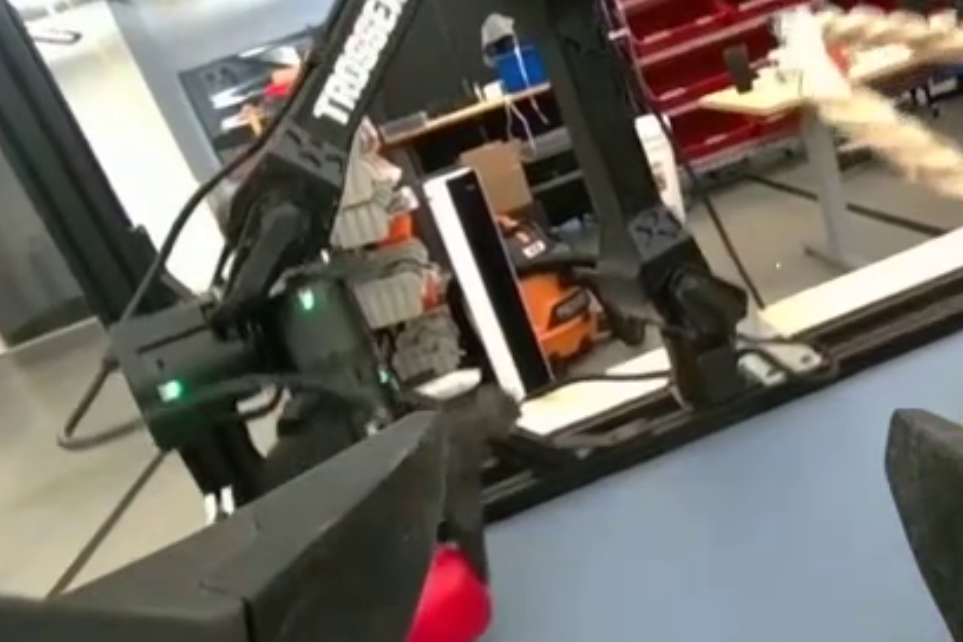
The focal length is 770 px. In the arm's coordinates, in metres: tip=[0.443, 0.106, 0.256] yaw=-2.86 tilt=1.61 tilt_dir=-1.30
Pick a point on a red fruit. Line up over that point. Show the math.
Red fruit: pixel (454, 612)
Where the gripper would land: below the picture
Offset right in the picture ≈ -0.173 m
Offset up in the picture ≈ 0.256 m
Picture right, in the arm's axes = (cos(yaw), sin(yaw)) = (cos(-2.86), sin(-2.86)) = (-0.961, -0.278)
Picture up, in the arm's axes = (-sin(yaw), cos(yaw)) = (0.278, -0.961)
Move = offset right × picture right + offset up × picture up = -0.173 × (-0.961, -0.278) + 0.256 × (0.278, -0.961) = (0.237, -0.198) m
Goal = tip + move = (0.443, 0.106) + (0.237, -0.198) = (0.680, -0.092) m
Distance to move = √(0.237² + (-0.198)²) = 0.309 m
Lined up already (within 0.02 m)? 0.309 ≥ 0.02, so no
